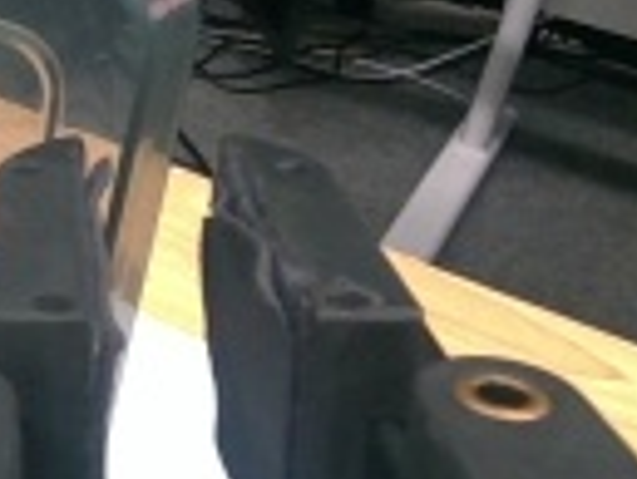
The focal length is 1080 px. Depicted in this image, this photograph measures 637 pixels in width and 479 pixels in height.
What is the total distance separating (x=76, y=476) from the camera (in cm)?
7.7

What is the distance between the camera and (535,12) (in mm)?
1544

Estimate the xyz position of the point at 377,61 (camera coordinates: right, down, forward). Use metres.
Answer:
(0.092, -0.301, 1.862)

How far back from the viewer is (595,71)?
1991 mm

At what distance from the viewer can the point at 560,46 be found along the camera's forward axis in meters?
1.986

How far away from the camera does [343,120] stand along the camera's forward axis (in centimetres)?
172.8

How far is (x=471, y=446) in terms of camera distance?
69mm

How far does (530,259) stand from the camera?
5.058ft

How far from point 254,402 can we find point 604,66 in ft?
6.507

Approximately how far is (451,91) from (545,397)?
1811mm

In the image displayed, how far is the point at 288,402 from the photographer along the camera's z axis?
0.080 metres

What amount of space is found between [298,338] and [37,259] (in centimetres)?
2.1

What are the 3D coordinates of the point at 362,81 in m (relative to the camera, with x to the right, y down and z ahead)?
(0.066, -0.263, 1.832)

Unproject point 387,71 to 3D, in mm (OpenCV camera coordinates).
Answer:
(107, -281, 1846)

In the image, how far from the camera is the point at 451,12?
201.4cm
